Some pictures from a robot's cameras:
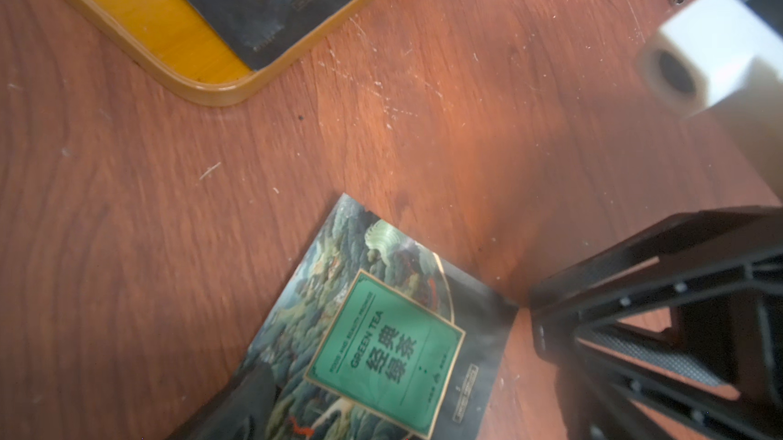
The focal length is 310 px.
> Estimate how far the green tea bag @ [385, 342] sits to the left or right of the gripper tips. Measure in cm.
1.3 cm left
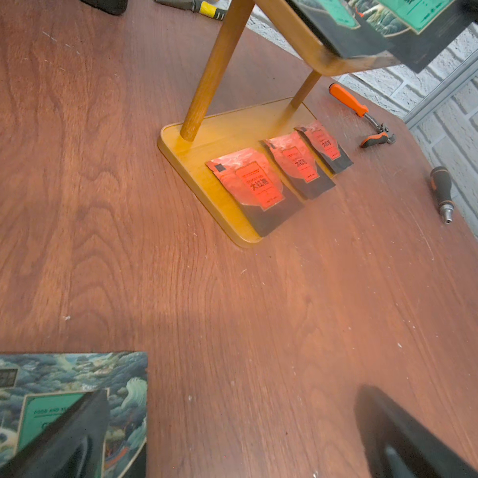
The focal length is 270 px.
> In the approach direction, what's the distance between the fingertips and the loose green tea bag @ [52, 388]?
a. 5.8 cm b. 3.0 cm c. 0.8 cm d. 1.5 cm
b. 3.0 cm
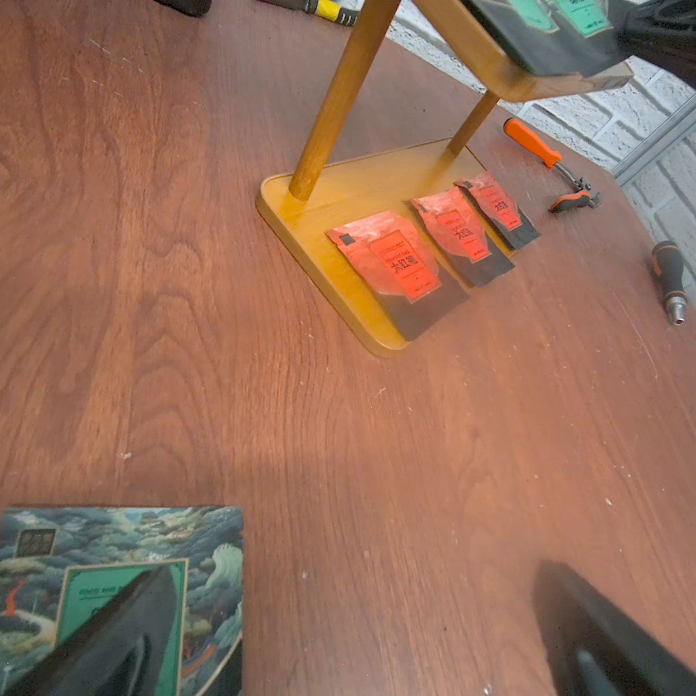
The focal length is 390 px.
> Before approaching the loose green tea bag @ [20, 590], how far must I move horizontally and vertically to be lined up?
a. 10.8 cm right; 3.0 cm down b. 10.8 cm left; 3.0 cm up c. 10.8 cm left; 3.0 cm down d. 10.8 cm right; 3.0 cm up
c. 10.8 cm left; 3.0 cm down
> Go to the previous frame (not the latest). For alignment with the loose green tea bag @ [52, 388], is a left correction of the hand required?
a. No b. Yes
b. Yes
